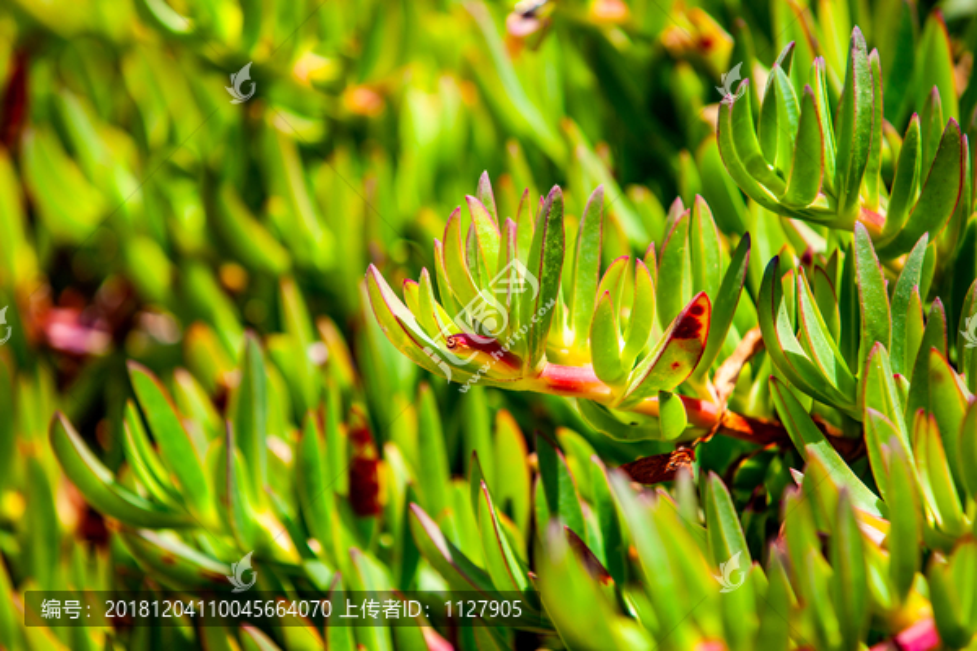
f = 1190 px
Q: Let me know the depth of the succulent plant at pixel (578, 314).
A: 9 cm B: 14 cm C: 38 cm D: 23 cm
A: C
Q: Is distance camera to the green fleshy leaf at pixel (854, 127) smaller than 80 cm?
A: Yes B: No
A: A
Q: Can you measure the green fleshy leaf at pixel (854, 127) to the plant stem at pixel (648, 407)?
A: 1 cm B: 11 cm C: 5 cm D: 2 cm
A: B
